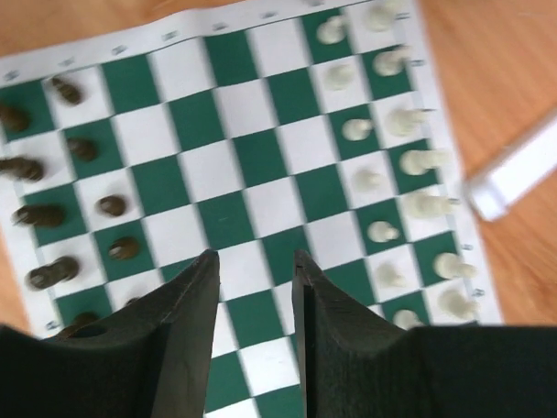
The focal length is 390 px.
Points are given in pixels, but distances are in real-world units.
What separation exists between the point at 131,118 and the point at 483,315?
306mm

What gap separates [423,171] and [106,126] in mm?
234

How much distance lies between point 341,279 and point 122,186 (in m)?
0.172

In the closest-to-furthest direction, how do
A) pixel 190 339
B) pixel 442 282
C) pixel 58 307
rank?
pixel 190 339 → pixel 58 307 → pixel 442 282

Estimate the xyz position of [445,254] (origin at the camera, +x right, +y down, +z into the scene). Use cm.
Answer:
(12.8, 3.5, 30.3)

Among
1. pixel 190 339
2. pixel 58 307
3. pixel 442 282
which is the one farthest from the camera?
pixel 442 282

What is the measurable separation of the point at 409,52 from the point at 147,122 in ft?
0.667

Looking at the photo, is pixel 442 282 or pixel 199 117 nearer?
pixel 199 117

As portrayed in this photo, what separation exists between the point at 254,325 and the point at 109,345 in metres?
0.237

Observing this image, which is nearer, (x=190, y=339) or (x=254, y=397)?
(x=190, y=339)

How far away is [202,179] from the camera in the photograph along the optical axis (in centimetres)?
28.1

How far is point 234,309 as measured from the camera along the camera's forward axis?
0.285 metres

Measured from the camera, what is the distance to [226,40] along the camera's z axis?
28.3cm

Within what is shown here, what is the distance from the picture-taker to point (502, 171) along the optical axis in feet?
0.964

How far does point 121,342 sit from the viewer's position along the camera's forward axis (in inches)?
2.47

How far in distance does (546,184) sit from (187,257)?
29.0 centimetres

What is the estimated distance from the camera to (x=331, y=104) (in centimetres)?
29.4

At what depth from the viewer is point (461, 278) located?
12.22 inches

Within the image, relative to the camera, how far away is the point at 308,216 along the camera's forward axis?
0.959 feet

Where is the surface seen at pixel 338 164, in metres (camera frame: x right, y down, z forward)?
(0.044, -0.033, 0.295)

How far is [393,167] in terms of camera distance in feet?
0.987

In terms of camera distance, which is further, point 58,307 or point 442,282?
point 442,282

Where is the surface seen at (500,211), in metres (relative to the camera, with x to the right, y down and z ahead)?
(0.160, 0.002, 0.286)
